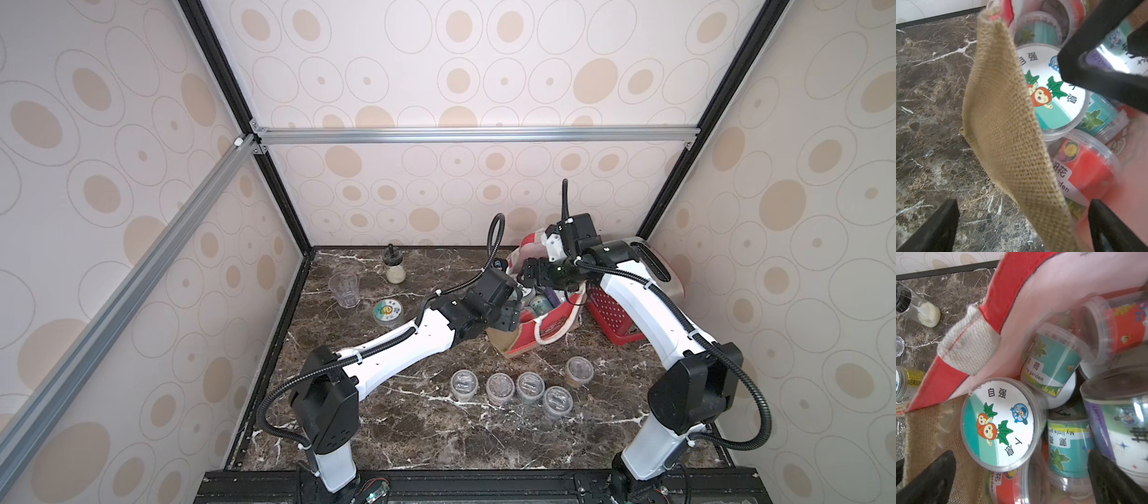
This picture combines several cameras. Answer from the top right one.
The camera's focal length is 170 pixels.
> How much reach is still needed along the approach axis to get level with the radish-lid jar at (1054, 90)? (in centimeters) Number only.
6.9
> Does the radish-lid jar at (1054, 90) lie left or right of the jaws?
right
